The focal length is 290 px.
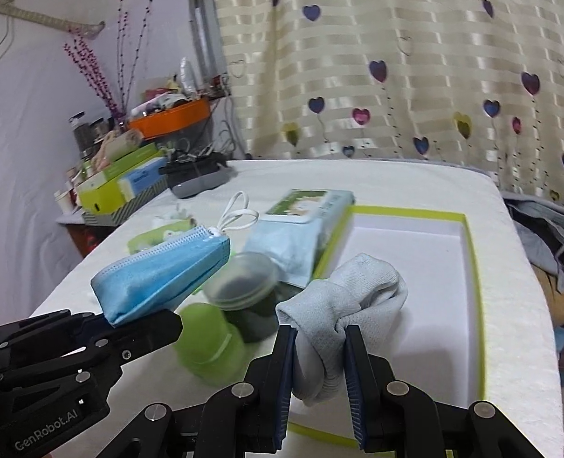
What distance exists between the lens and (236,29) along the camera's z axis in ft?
2.085

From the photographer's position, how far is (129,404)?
0.698ft

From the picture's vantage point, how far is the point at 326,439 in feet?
0.500

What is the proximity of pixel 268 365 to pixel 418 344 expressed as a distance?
0.177 metres

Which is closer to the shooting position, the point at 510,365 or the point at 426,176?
the point at 510,365

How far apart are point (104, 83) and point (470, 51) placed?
1.305 m

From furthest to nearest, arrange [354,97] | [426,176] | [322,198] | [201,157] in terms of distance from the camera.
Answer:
1. [354,97]
2. [201,157]
3. [426,176]
4. [322,198]

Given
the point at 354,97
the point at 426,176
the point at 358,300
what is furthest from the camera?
the point at 354,97

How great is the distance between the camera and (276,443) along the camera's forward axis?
0.060m

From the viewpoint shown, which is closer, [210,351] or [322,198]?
[210,351]

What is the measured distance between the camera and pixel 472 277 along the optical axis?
229mm

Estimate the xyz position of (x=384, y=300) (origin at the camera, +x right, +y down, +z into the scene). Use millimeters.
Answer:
(49, 34, 129)

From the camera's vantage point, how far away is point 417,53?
54.6 centimetres

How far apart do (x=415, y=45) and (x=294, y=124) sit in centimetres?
39.5

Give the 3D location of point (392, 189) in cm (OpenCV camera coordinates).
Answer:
(18.5, -7.0, 45.9)

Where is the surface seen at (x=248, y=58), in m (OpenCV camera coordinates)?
(-0.102, -0.459, 0.668)

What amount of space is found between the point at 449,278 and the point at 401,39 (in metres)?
0.579

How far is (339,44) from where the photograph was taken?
63.9cm

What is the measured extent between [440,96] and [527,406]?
27.88 inches

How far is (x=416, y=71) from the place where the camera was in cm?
57.0

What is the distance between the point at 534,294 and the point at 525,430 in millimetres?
156

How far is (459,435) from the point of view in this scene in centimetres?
5.0

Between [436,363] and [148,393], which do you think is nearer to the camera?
[436,363]
